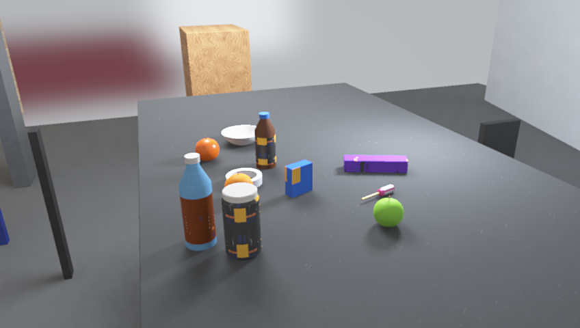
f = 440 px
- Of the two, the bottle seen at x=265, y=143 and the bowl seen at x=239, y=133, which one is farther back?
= bowl
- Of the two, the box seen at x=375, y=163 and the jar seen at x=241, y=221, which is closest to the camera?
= jar
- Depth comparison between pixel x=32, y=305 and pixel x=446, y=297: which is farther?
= pixel x=32, y=305
